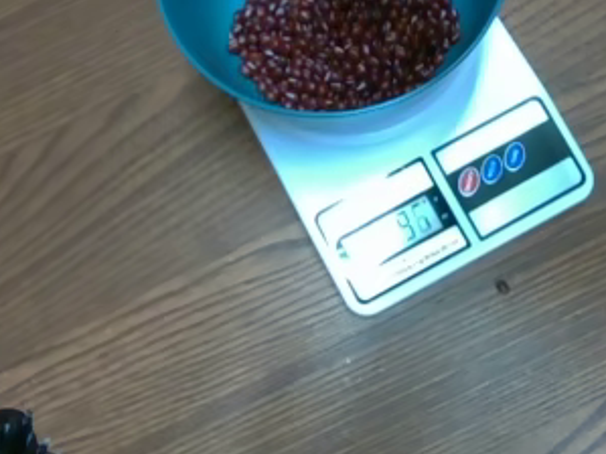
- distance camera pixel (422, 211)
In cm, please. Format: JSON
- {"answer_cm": 35.6}
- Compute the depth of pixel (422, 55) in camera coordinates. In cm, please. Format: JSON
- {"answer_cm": 33.9}
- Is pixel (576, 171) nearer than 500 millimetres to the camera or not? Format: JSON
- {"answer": true}
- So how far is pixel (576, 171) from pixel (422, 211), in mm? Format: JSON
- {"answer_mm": 87}
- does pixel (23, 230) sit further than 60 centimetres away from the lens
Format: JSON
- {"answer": false}
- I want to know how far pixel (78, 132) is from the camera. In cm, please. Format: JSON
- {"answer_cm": 42.0}
